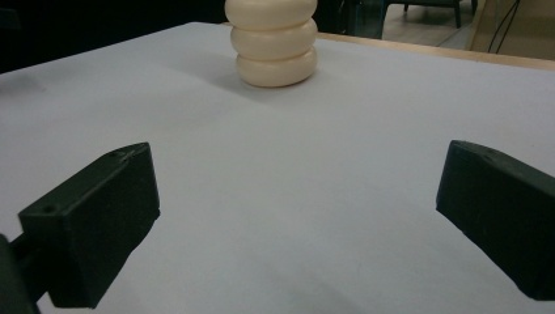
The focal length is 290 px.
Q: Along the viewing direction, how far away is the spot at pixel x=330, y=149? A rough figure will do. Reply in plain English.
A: It's 231 millimeters away.
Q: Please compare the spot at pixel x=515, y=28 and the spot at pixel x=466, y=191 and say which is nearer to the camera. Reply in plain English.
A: Going with the spot at pixel x=466, y=191.
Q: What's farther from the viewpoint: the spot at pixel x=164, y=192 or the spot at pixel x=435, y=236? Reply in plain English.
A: That would be the spot at pixel x=164, y=192.
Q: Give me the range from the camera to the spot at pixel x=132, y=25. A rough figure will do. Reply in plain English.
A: Estimated at 751 millimeters.
